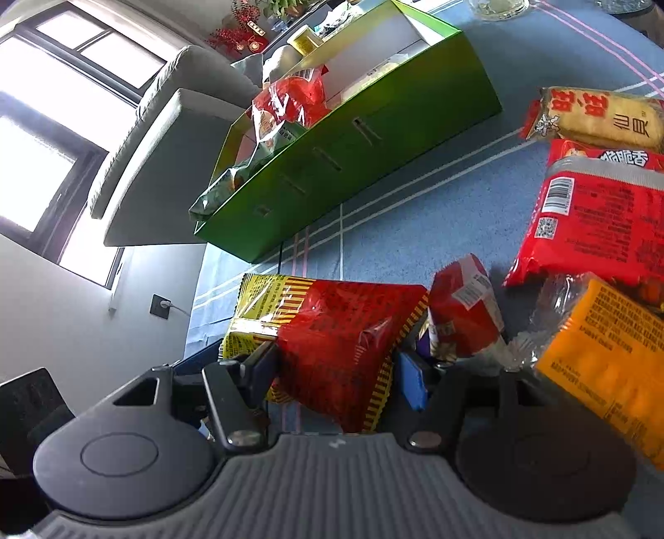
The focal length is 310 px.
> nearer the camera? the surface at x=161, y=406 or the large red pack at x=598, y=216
The surface at x=161, y=406
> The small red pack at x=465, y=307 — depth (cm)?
Approx. 10.1 cm
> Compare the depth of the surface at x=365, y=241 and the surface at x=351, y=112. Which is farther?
The surface at x=365, y=241
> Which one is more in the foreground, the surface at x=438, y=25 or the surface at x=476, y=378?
The surface at x=476, y=378
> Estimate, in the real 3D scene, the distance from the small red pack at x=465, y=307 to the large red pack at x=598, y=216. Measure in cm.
Approx. 7.1 cm
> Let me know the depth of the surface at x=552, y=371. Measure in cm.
Approx. 8.0 cm
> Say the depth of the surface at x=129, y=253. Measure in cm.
Approx. 105.4 cm
